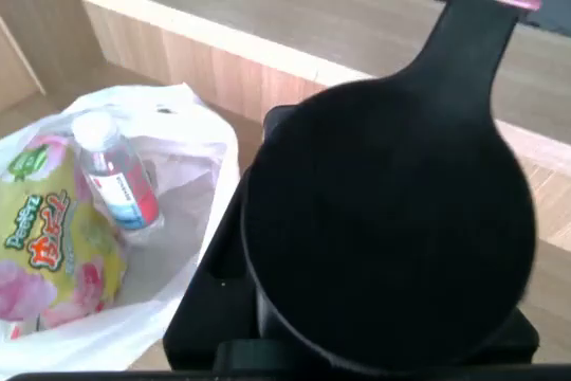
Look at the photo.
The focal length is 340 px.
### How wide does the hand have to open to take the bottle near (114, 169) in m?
0.054 metres

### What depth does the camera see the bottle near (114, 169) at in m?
0.359 metres

